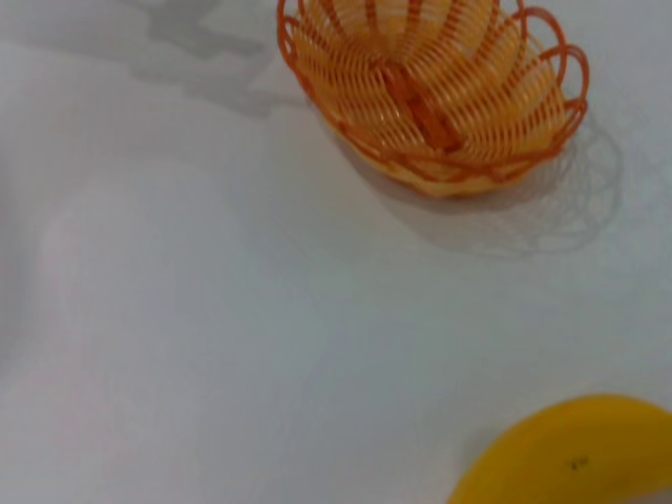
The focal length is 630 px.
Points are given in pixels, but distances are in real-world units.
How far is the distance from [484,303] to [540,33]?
19.0cm

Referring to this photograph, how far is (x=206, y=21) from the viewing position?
417mm

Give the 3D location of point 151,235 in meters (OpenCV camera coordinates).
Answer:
(-0.094, -0.009, 0.315)

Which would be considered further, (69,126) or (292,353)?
(69,126)

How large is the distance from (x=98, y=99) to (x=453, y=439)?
283 mm

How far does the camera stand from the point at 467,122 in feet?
1.098

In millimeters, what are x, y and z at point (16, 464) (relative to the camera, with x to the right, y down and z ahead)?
(-129, 83, 253)

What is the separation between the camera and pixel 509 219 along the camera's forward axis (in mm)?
301

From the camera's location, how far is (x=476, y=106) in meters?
0.338

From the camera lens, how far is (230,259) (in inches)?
11.89

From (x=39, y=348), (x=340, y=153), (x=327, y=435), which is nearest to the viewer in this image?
(x=327, y=435)

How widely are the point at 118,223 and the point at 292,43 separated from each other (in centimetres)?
12.8

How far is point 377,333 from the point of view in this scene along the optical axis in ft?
0.894

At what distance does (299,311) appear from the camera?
28.2 centimetres

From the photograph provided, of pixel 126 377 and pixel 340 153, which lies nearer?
pixel 126 377

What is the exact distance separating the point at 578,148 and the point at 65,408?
0.267m

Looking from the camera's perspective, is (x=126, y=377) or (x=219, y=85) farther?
(x=219, y=85)

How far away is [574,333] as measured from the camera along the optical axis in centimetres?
26.5

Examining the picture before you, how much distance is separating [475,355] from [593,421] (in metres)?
0.053

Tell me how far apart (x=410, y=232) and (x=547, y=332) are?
0.077 m

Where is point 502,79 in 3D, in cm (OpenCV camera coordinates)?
(8.4, -9.2, 33.8)

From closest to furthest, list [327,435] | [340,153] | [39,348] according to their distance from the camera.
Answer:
[327,435]
[39,348]
[340,153]

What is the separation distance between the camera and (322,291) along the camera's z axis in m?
0.287
